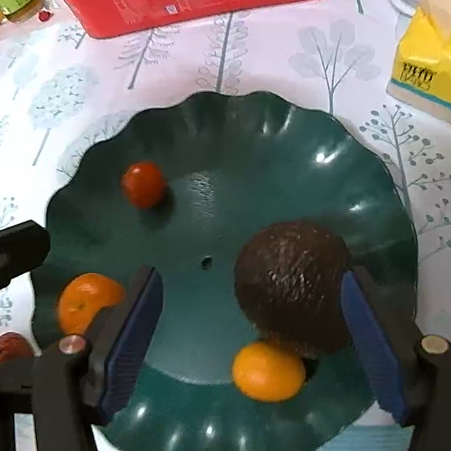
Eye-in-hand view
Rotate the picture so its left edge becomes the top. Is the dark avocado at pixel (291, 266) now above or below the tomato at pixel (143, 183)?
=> below
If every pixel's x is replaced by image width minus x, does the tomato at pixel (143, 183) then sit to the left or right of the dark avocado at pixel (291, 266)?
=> right
